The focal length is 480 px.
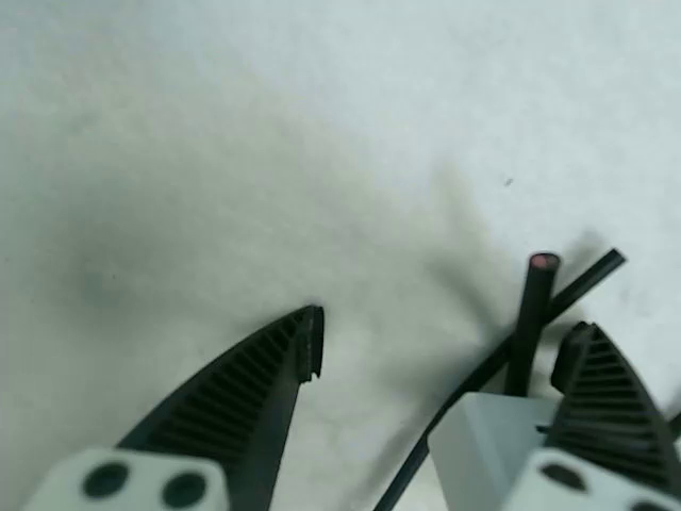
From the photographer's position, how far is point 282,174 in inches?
4.45

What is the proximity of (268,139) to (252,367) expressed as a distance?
0.05 metres

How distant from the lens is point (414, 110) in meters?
0.11

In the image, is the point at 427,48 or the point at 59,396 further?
the point at 59,396

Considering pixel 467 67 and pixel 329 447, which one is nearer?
pixel 467 67

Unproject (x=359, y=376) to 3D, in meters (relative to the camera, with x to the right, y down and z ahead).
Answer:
(0.002, 0.034, 0.135)

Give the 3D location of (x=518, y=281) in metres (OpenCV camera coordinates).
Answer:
(0.043, 0.007, 0.123)

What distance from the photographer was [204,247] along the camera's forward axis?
0.12m

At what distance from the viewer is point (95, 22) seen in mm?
101

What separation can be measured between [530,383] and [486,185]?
6.0 cm

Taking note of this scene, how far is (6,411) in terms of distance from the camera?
144 mm

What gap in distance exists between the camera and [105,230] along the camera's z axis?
120mm

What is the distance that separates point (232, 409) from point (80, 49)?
0.08 metres

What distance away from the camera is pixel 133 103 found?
0.11 meters

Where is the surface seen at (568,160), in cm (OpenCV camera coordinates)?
(5.0, -2.2, 11.1)

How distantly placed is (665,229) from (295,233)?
90 millimetres

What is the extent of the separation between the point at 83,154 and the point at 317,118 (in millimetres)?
56

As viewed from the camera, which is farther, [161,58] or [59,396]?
[59,396]

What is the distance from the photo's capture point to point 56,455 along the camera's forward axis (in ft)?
0.49

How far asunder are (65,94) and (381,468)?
13.3 centimetres

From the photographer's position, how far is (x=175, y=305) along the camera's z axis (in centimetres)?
12.8
